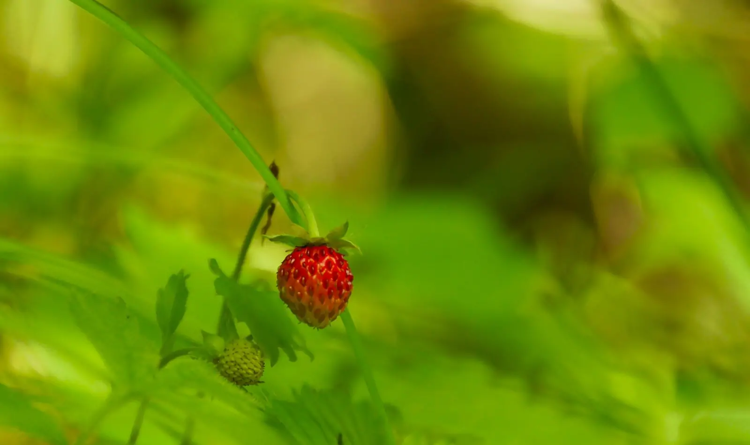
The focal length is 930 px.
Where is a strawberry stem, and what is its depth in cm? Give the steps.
Pixel: (240, 262)
Opposite edges: (221, 332), (267, 194)
Size in the image = √((267 - 221)² + (332 - 194)²) = 145 px
True size ≈ 2.1 cm
Depth = focal length · true size / size in the image = 930 · 2.1 / 145 = 13.5 cm
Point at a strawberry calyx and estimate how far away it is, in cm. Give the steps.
Pixel: (326, 240)
Opposite edges: (263, 236), (358, 247)
Size in the image = √((358 - 263)² + (247 - 236)²) = 96 px
True size ≈ 1.4 cm
Depth = focal length · true size / size in the image = 930 · 1.4 / 96 = 13.6 cm
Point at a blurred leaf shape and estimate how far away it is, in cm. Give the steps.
Pixel: (261, 316)
Opposite edges: (210, 262), (311, 359)
Size in the image = √((311 - 210)² + (359 - 262)²) = 140 px
True size ≈ 1.9 cm
Depth = focal length · true size / size in the image = 930 · 1.9 / 140 = 12.6 cm
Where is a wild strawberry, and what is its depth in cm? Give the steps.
Pixel: (316, 277)
Opposite edges: (313, 326), (317, 238)
Size in the image = √((317 - 313)² + (326 - 238)²) = 88 px
True size ≈ 1.3 cm
Depth = focal length · true size / size in the image = 930 · 1.3 / 88 = 13.7 cm
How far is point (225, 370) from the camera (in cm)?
12.6
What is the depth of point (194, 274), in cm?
18.5
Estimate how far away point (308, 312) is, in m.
0.138
